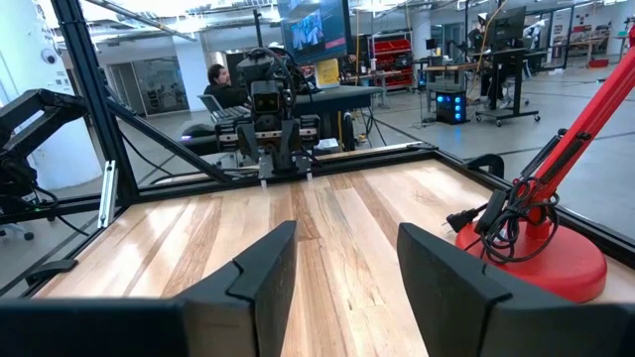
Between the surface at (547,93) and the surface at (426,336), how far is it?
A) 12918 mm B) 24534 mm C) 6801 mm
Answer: C
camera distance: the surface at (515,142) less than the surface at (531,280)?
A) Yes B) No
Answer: B
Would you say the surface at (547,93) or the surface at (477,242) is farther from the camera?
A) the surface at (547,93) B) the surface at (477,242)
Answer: A
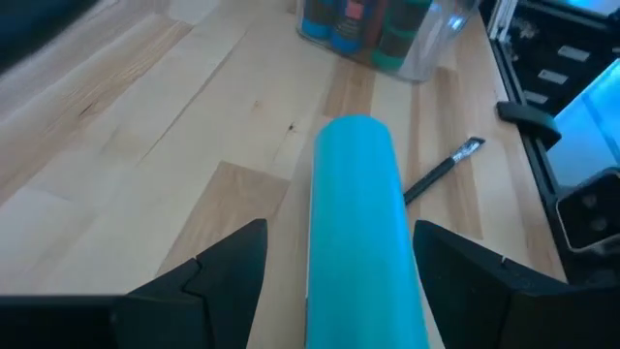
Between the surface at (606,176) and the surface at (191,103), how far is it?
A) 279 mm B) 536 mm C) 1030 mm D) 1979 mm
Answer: A
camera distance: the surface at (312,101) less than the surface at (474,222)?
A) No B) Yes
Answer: A
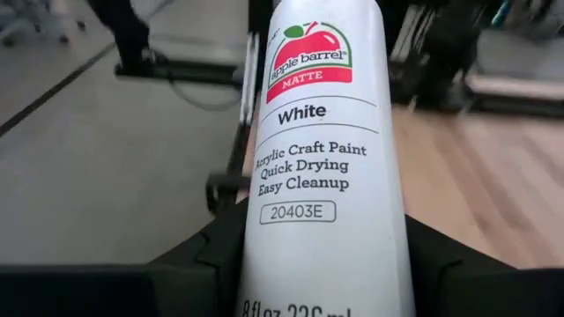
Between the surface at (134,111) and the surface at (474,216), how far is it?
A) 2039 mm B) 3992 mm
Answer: A
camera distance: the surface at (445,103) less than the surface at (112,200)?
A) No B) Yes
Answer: B
